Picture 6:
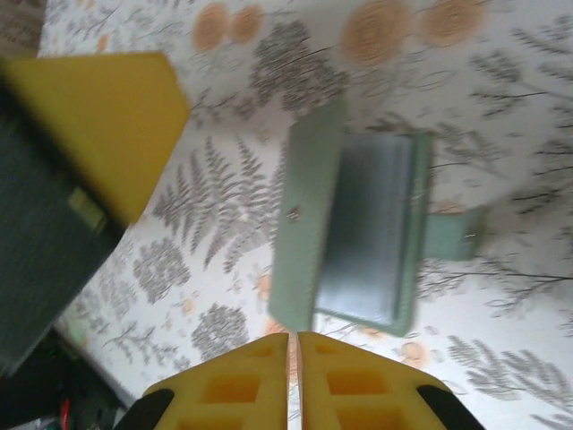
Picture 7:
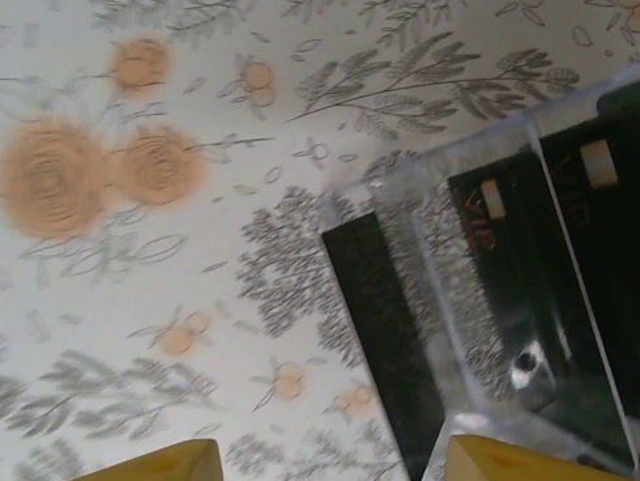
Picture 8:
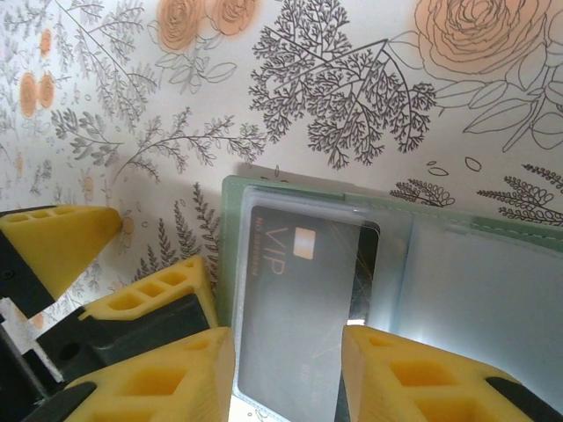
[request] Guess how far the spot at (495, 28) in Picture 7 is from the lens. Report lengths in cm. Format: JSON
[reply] {"result_cm": 19.5}
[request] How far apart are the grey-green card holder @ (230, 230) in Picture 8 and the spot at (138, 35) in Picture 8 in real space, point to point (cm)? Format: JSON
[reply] {"result_cm": 13.6}
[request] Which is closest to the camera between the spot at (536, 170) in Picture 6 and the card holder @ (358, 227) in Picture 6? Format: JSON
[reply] {"result": "spot at (536, 170) in Picture 6"}
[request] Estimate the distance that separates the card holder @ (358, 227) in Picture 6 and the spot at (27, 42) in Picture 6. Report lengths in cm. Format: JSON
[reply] {"result_cm": 61.2}
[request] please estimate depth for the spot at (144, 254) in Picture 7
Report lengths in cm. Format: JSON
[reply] {"result_cm": 20.0}
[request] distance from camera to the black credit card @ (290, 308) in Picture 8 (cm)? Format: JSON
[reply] {"result_cm": 13.6}
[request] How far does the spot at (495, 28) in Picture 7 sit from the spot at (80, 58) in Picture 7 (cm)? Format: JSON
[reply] {"result_cm": 15.8}
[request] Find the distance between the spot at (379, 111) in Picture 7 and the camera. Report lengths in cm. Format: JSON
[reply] {"result_cm": 19.7}
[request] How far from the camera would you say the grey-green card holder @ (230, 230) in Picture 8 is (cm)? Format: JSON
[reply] {"result_cm": 16.7}
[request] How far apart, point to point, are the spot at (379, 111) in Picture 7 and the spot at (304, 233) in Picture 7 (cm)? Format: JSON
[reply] {"result_cm": 5.4}
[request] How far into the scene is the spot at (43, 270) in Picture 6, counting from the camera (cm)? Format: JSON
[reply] {"result_cm": 6.3}
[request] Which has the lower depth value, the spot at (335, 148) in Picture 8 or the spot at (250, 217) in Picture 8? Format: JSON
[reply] {"result": "spot at (335, 148) in Picture 8"}
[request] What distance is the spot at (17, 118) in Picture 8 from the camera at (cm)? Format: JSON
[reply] {"result_cm": 32.6}
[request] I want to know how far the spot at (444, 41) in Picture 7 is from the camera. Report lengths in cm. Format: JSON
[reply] {"result_cm": 19.5}
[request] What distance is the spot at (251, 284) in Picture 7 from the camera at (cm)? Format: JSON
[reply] {"result_cm": 20.0}
